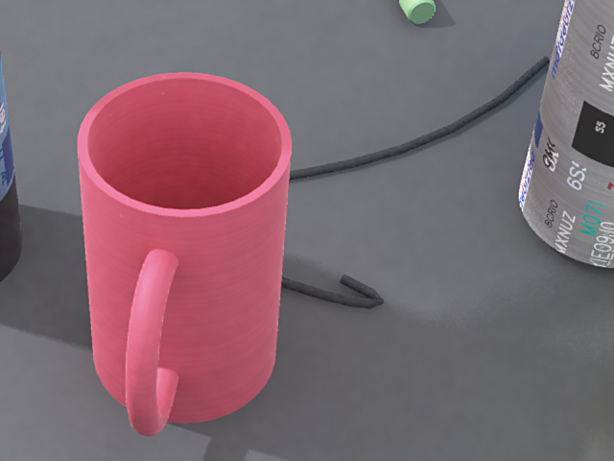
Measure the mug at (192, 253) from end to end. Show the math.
Actual span ≈ 12.5 cm
Edge pixels: (179, 73), (205, 420)
Apparent span = √((205 − 179)² + (420 − 73)²) = 348 px
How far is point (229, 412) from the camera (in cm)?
50.0
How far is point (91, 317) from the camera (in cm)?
49.1
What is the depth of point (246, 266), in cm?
44.7
